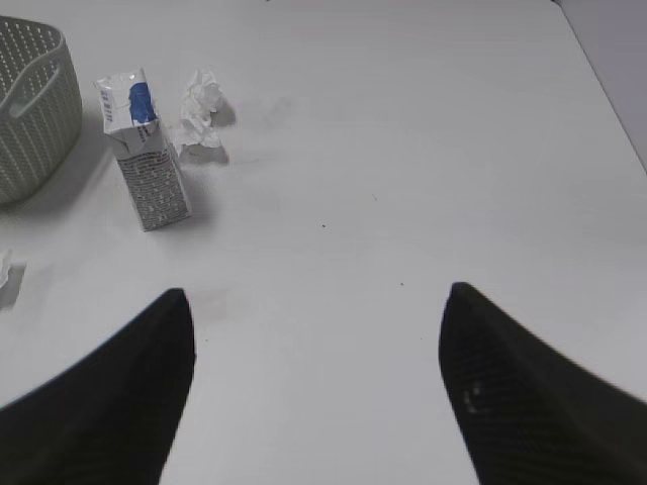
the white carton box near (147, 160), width 0.034m
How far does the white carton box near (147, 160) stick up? 0.102m
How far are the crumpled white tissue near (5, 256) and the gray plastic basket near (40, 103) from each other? 0.117m
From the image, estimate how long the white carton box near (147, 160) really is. 0.113m
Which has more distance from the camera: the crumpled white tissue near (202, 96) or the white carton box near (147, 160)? the crumpled white tissue
